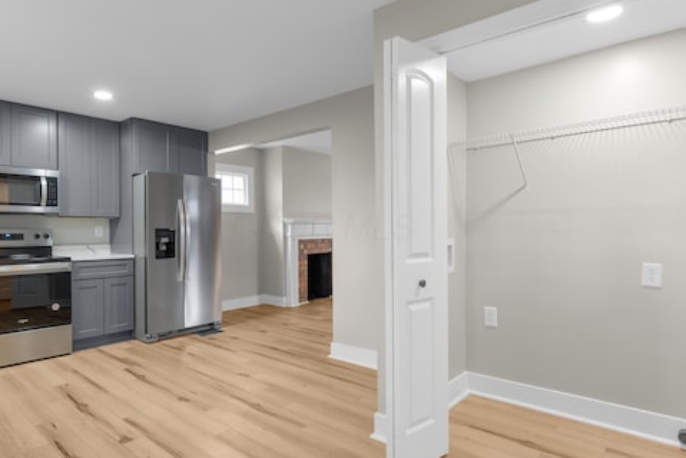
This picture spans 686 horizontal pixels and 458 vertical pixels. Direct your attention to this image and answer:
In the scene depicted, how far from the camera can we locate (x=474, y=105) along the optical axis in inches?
121

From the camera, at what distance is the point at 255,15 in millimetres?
2333

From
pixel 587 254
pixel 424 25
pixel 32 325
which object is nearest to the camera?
pixel 424 25

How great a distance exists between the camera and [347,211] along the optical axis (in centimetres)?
382

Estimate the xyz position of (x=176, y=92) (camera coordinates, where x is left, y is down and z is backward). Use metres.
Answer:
(1.48, -1.21, -3.58)

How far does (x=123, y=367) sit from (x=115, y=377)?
0.80ft

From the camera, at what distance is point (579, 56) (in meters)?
2.65

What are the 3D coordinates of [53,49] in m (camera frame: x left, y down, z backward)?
(1.94, -1.20, -2.66)

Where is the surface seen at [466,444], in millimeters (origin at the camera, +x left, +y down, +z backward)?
(-668, 1180, -2311)

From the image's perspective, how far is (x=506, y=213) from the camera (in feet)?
9.64

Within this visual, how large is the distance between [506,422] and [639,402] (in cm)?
73

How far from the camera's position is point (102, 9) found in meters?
2.20

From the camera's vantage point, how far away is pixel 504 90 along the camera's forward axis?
9.65 ft

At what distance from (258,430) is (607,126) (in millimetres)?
2751

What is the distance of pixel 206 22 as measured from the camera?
94.1 inches

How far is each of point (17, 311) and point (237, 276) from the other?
2.83 metres

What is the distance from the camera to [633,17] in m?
2.20

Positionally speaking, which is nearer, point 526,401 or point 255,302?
point 526,401

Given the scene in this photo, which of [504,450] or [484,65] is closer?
[504,450]

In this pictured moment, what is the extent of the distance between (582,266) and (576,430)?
3.15ft

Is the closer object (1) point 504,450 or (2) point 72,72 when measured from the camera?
(1) point 504,450

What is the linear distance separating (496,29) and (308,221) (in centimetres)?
469

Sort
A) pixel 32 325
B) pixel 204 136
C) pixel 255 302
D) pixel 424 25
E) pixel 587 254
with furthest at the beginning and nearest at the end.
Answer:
pixel 255 302 > pixel 204 136 > pixel 32 325 > pixel 587 254 > pixel 424 25
